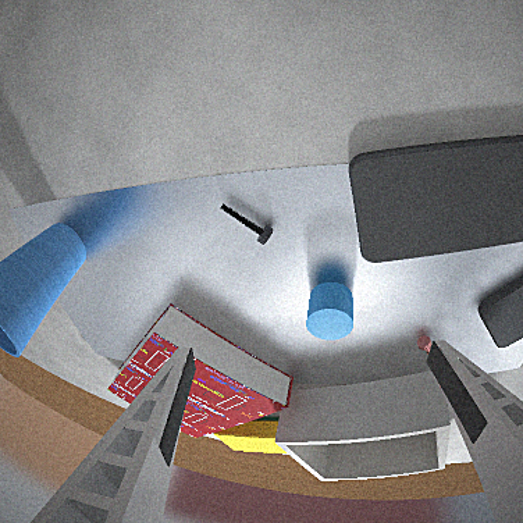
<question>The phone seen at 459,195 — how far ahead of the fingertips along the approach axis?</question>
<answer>3.1 in.</answer>
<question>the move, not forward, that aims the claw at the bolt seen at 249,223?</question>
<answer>1.1 in left; 0.5 in up.</answer>
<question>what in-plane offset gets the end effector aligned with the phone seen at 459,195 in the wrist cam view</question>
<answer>3.7 in right; 1.5 in up.</answer>
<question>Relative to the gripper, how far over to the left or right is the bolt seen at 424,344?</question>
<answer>4.3 in right.</answer>
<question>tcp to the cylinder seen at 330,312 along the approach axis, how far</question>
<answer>3.7 in.</answer>
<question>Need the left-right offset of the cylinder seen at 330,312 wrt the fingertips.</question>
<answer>0.9 in right.</answer>
